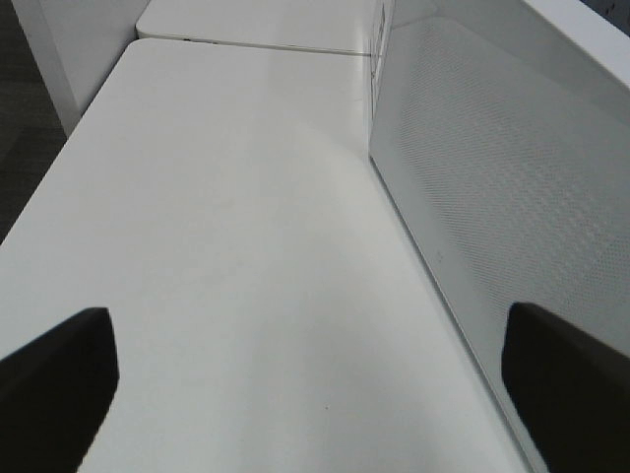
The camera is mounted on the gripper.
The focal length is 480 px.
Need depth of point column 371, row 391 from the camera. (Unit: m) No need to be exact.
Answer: I'd estimate 0.37 m.
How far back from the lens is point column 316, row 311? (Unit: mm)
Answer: 419 mm, roughly.
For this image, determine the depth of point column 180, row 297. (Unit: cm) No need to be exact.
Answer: That's 42 cm.
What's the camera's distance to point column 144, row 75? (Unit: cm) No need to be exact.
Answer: It's about 65 cm away.
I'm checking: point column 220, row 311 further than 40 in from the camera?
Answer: No.
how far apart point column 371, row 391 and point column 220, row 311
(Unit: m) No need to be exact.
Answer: They're about 0.14 m apart.
